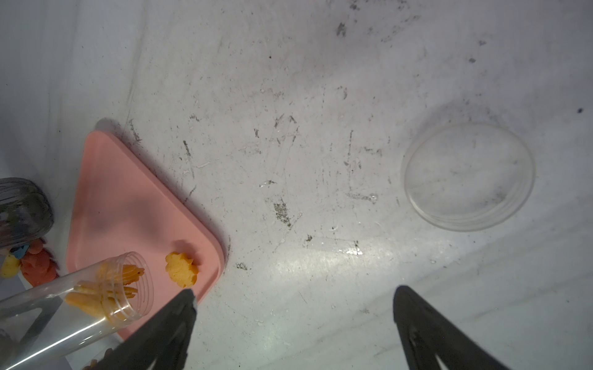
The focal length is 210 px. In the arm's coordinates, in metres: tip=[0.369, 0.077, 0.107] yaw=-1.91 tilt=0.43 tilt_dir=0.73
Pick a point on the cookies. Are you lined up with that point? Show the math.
Cookies: at (107, 288)
Spot straight below the gripper: (334, 216)
Offset right in the picture ≈ -0.205 m
Offset up in the picture ≈ -0.077 m
Picture right, in the arm's axes = (cos(yaw), sin(yaw)) = (cos(-1.91), sin(-1.91)) = (-0.333, -0.943)
Picture up, in the arm's axes = (-sin(yaw), cos(yaw)) = (0.943, -0.333)
Move = offset right × picture right + offset up × picture up = -0.205 × (-0.333, -0.943) + (-0.077) × (0.943, -0.333) = (-0.004, 0.219) m
Goal = tip + move = (0.369, 0.077) + (-0.004, 0.219) = (0.365, 0.296) m
Length of the move = √((-0.004)² + 0.219²) = 0.219 m
Lined up (within 0.02 m)? 0.219 ≥ 0.02, so no
